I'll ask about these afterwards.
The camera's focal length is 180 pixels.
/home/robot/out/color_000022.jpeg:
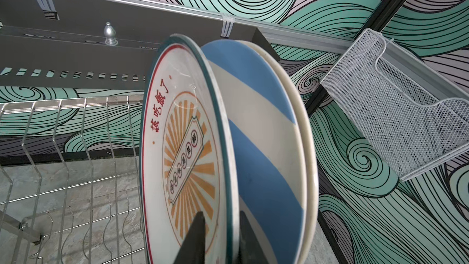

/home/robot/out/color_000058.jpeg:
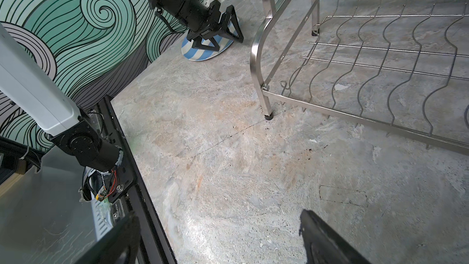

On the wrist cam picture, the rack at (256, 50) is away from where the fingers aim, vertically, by 0.051 m up.
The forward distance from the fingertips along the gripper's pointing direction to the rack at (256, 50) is 0.208 m.
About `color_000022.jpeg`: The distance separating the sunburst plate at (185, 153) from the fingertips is 0.068 m.
